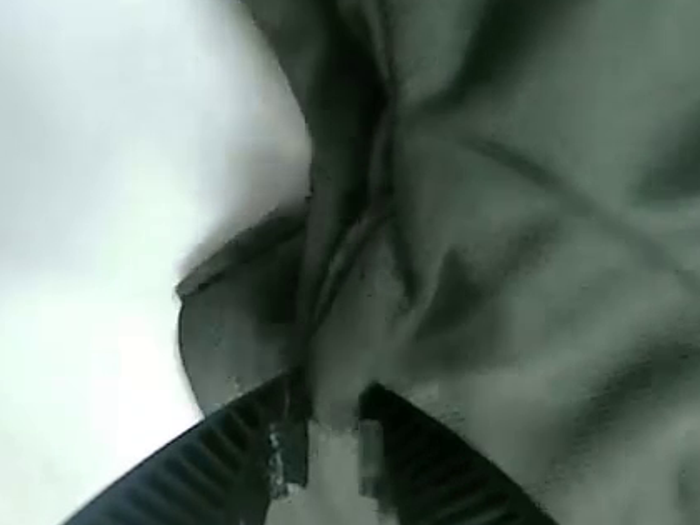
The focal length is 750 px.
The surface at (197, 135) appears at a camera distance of 0.126 m.
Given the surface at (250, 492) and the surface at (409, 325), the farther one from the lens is the surface at (409, 325).
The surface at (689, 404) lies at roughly 0.140 m from the camera.
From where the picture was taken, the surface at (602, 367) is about 0.137 m away.
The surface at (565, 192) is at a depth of 0.127 m.
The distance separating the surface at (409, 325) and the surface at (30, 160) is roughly 0.071 m.
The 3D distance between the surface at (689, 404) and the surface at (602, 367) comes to 0.019 m.
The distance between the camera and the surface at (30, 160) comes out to 0.128 m.
